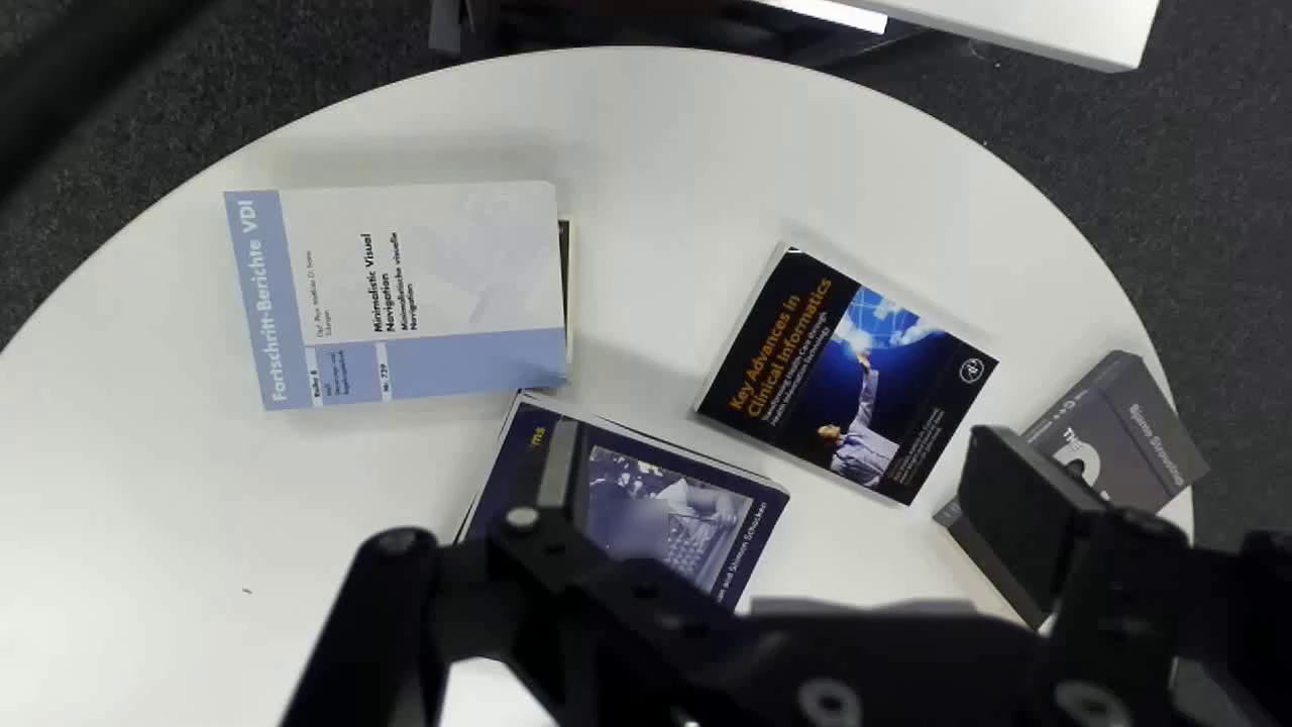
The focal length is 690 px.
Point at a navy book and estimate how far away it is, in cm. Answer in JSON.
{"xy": [672, 505], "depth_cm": 53.2}
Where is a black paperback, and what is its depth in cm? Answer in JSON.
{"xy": [849, 381], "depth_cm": 58.4}
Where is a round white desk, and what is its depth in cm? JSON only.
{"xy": [655, 112], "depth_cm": 50.8}
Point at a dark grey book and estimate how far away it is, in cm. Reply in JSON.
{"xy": [1140, 434], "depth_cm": 63.8}
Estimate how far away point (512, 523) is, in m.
0.112
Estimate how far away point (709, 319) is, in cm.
55.6
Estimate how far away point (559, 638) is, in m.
0.098
